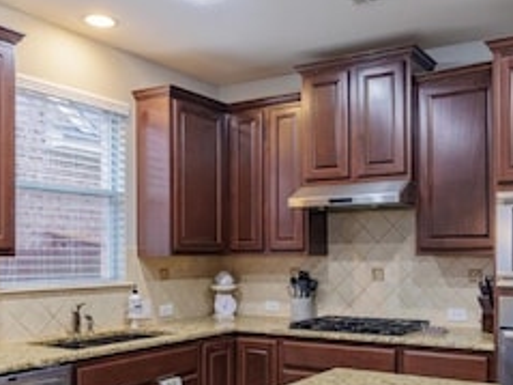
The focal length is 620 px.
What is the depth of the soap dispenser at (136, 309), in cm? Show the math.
Edges: (135, 284), (135, 329)
Actual span ~ 28.9 cm
Span in the image = 329 - 284 = 45 px
Distance from the camera = focal length * actual span / span in the image = 620 * 28.9 / 45 = 398.2 cm
